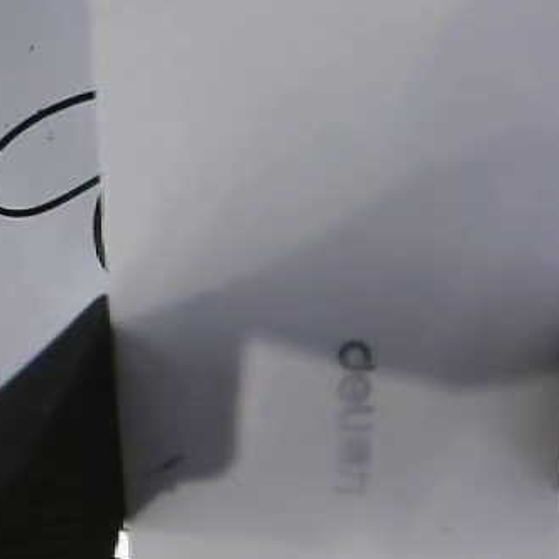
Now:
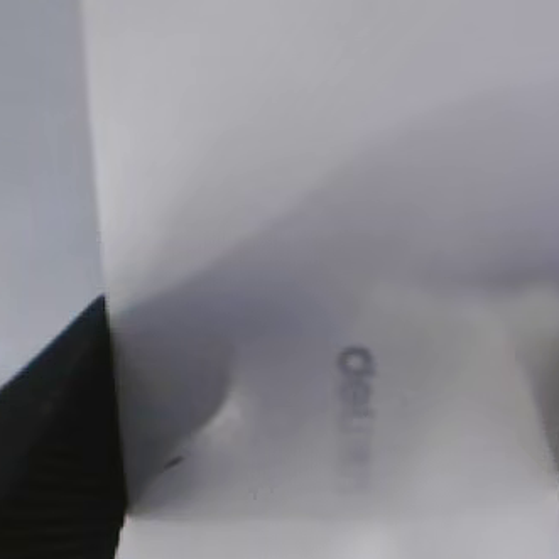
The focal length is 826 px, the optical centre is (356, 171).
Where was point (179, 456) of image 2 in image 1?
moved
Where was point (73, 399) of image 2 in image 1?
on the gripper
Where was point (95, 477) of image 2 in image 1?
on the gripper
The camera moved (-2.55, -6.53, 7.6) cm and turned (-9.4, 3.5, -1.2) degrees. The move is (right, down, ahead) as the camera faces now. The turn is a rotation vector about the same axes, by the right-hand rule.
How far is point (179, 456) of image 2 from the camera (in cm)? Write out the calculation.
In image 1: it moved, so can't triangulate
Depth ≈ 10.8 cm
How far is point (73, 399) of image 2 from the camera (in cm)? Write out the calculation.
In image 1: it moves with the camera, so can't triangulate
Depth ≈ 8.8 cm
